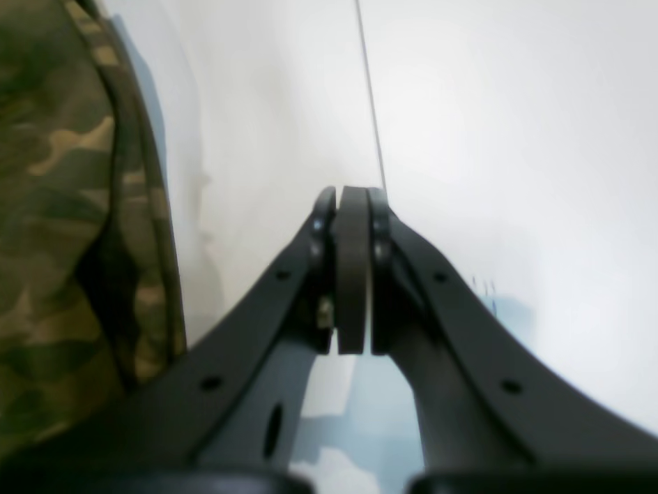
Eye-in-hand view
**Question:** How much distance separates the camera from pixel <91, 188>?
**Answer:** 6.6 inches

**Question:** From where the camera stands, is pixel <589, 72> or pixel <200, 67> closer?
**Answer:** pixel <589, 72>

**Question:** distance camera pixel <632, 199>
**Answer:** 5.2 inches

**Question:** Taking pixel <470, 32> as the closer one, how much farther is pixel <85, 27>?
**Answer:** 0.9 inches

**Question:** Tell me the distance from the viewpoint to pixel <177, 322>.
**Answer:** 7.2 inches

**Question:** In three-dimensional space, how far apart are pixel <91, 188> and pixel <470, 32>?
**Answer:** 6.5 inches

**Question:** How far is pixel <632, 199> away from pixel <177, 322>?
**Answer:** 7.7 inches

